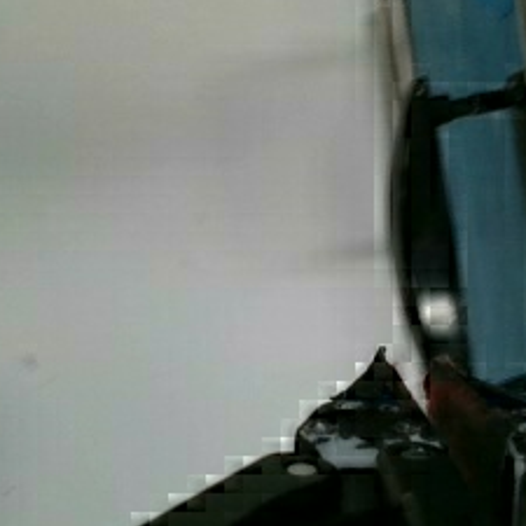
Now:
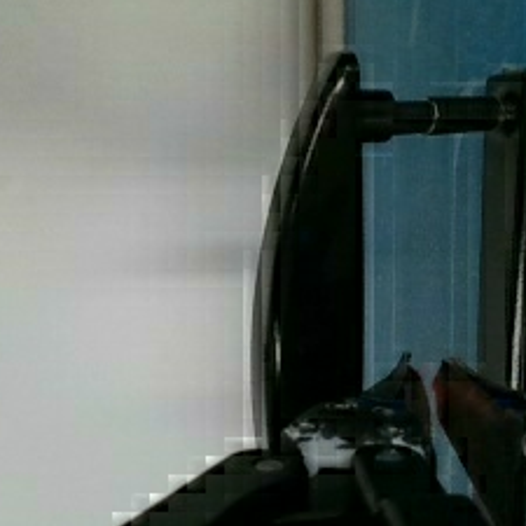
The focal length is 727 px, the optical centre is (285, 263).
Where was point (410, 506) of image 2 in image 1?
on the gripper
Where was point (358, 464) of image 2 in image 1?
on the gripper
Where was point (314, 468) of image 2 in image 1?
on the gripper
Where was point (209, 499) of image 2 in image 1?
on the gripper
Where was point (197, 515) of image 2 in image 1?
on the gripper
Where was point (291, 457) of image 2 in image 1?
on the gripper
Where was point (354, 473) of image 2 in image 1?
on the gripper
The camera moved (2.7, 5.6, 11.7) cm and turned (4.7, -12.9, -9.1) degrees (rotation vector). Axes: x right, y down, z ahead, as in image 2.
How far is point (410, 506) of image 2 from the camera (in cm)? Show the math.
In image 1: it moves with the camera, so can't triangulate
Estimated depth ≈ 9.5 cm
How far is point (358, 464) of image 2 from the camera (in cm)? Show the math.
In image 1: it moves with the camera, so can't triangulate
Estimated depth ≈ 11.3 cm
